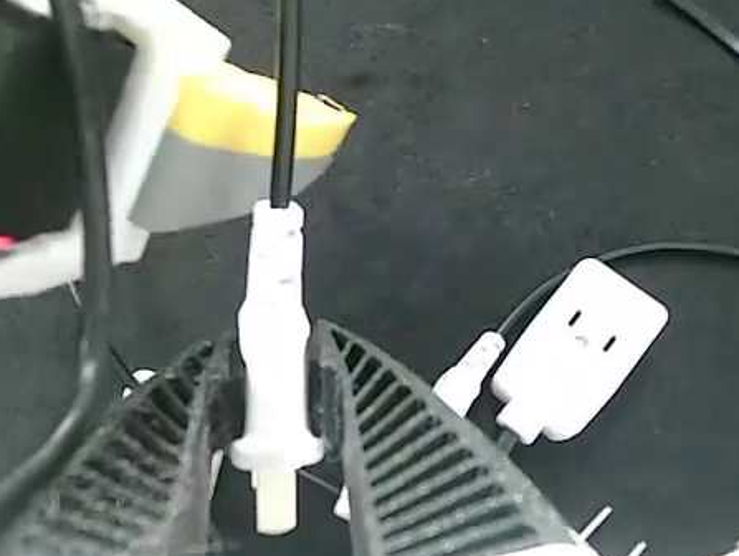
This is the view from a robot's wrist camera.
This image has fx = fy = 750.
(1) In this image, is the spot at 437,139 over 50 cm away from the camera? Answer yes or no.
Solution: No.
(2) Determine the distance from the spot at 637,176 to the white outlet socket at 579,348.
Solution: 7.9 cm.
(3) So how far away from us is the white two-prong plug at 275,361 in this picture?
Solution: 12.7 cm.
